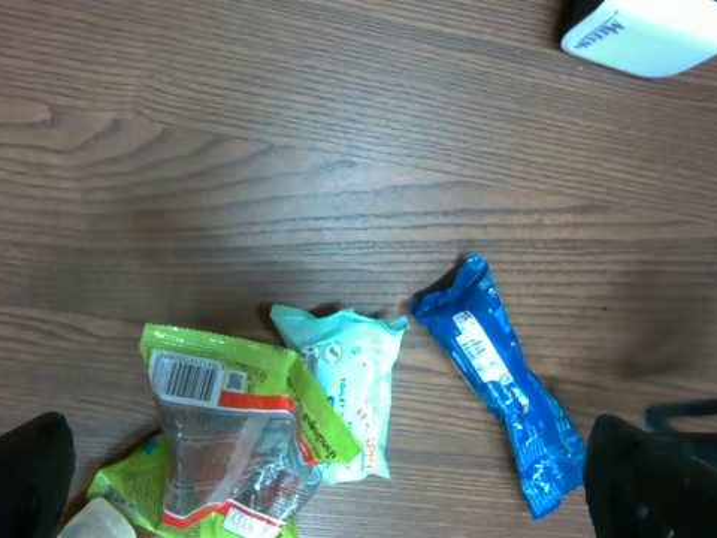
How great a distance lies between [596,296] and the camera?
0.367 m

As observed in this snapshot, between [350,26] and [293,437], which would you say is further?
[350,26]

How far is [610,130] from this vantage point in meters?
0.355

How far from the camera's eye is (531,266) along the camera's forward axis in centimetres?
35.3

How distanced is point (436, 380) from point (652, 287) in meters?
0.178

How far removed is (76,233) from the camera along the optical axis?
0.932 feet

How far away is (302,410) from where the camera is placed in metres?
0.259

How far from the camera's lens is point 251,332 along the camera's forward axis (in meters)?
0.314

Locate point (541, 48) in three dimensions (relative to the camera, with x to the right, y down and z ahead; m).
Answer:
(0.123, -0.149, 0.337)

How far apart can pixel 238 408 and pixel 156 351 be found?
0.174 feet

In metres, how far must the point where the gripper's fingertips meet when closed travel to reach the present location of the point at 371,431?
0.223

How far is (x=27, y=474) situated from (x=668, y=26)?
0.364m

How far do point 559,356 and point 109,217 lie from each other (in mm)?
324

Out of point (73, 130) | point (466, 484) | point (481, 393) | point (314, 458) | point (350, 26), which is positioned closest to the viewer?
point (314, 458)

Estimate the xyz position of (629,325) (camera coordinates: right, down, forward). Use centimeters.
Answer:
(20.1, 4.2, 37.6)

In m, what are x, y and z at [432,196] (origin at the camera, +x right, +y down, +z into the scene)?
(0.049, -0.049, 0.331)

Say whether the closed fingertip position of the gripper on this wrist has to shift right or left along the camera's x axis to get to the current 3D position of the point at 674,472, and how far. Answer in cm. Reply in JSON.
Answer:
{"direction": "right", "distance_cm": 5.4}

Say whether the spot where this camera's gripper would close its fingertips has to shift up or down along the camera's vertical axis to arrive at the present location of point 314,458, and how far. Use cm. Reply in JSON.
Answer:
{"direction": "down", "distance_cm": 6.4}

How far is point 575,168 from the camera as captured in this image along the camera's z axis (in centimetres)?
35.2

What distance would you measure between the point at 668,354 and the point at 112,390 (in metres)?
0.403

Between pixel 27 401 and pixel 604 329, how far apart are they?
0.400 m

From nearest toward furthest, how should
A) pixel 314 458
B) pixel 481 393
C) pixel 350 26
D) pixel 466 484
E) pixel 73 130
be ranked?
pixel 314 458
pixel 73 130
pixel 350 26
pixel 481 393
pixel 466 484

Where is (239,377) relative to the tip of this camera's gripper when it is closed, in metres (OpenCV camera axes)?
(-0.055, 0.023, 0.157)

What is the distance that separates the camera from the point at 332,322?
293 mm

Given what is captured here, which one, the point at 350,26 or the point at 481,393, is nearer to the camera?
the point at 350,26

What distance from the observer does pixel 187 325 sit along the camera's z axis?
305mm

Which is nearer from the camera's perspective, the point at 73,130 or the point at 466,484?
the point at 73,130
